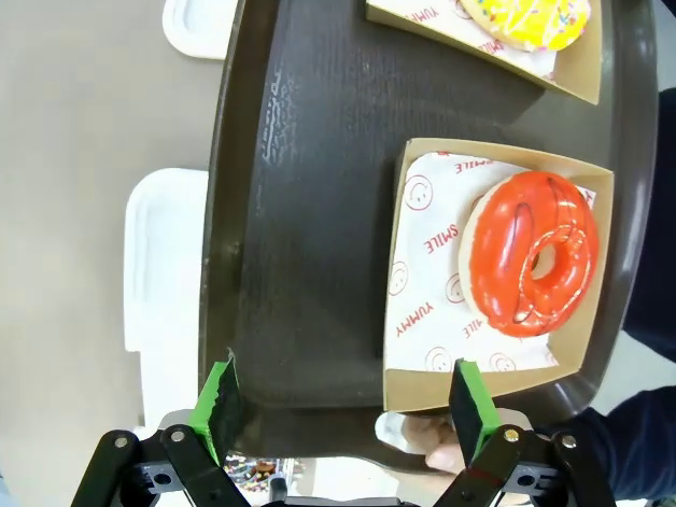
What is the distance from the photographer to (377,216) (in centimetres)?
18.9

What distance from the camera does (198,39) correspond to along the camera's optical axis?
301mm

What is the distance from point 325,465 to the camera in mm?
433

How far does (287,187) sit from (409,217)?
5.7 centimetres

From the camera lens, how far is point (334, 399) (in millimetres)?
210

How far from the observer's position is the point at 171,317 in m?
0.364

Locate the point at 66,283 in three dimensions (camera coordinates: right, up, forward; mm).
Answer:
(-283, -30, 335)

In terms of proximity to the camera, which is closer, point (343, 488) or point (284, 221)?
point (284, 221)

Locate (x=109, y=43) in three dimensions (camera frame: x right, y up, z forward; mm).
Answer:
(-225, 209, 298)

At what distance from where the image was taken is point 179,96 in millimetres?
329

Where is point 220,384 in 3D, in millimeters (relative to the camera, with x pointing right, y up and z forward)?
(-38, -42, 117)

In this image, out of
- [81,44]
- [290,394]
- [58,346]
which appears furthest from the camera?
[58,346]

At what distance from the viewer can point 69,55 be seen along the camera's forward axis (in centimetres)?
28.8

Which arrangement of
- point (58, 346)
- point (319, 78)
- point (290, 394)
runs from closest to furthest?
point (319, 78) → point (290, 394) → point (58, 346)

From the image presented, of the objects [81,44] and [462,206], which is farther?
[81,44]

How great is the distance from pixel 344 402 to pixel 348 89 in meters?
0.166

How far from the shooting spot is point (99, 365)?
1.182ft

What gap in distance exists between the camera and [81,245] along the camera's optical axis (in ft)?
1.094

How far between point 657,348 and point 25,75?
81.6cm

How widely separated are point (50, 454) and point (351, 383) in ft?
1.506

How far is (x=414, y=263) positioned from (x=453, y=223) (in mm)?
27

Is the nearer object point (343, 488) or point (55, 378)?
point (55, 378)

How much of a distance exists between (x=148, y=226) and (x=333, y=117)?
0.772 ft
